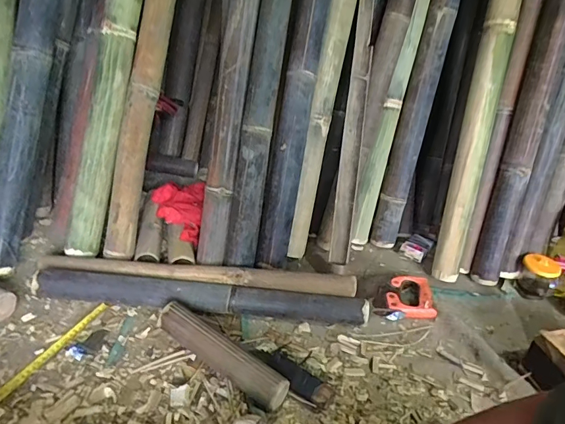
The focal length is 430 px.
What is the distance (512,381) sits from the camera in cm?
75.7

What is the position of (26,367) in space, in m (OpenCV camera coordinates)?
(-0.427, 0.258, 0.709)

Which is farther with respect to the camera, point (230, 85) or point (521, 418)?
point (230, 85)

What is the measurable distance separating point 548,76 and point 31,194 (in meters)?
1.113

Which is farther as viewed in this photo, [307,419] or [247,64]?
[247,64]

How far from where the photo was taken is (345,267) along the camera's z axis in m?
0.984

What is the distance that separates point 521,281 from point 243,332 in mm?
673

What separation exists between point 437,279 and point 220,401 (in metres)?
0.582

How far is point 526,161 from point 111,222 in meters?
0.906

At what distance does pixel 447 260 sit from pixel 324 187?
33.3 centimetres

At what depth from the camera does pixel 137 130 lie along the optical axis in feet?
2.927

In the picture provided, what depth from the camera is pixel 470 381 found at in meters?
0.769

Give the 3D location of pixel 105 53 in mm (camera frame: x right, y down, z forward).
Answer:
(-360, -322, 867)

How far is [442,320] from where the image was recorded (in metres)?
0.886

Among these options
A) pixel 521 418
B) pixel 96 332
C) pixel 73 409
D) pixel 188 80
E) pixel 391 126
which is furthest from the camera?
pixel 188 80

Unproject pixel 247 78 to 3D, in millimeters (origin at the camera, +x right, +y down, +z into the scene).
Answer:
(-72, -273, 867)

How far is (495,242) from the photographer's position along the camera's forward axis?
993 mm

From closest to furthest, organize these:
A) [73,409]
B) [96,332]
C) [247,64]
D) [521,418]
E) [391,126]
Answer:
[521,418], [73,409], [96,332], [247,64], [391,126]

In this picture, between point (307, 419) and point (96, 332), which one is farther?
point (96, 332)

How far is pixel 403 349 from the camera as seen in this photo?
0.823 m

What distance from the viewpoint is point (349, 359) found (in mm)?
790

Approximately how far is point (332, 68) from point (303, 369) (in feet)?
2.075

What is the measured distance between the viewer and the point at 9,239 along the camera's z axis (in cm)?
84.2
